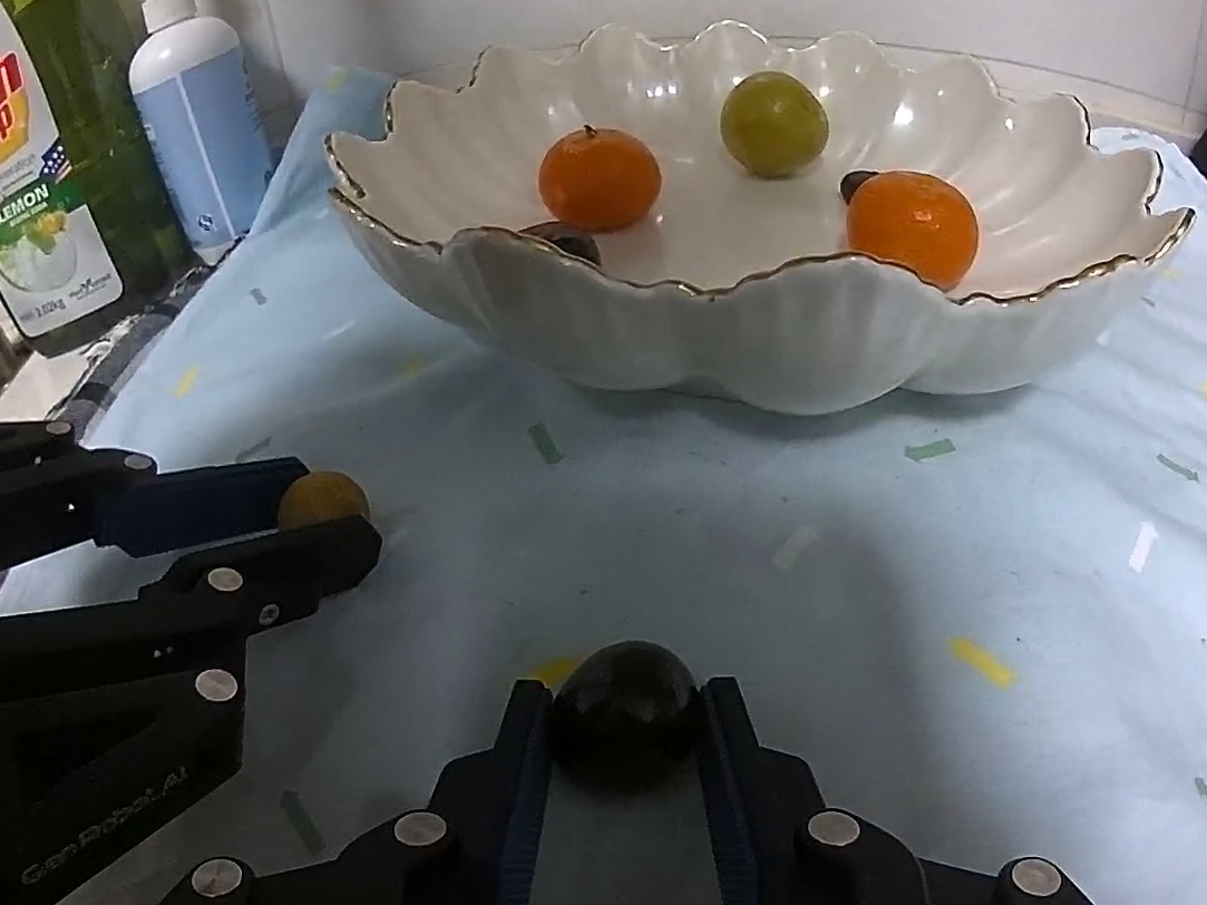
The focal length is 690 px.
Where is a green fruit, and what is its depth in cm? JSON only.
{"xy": [771, 120], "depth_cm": 25.2}
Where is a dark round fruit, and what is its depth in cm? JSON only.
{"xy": [623, 719], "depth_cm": 10.8}
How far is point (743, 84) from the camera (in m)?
0.26
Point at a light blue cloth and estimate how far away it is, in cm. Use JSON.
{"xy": [1074, 729], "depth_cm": 11.5}
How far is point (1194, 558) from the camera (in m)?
0.14
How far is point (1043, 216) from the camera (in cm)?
20.6
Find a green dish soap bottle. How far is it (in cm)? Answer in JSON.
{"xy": [71, 226], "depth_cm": 22.9}
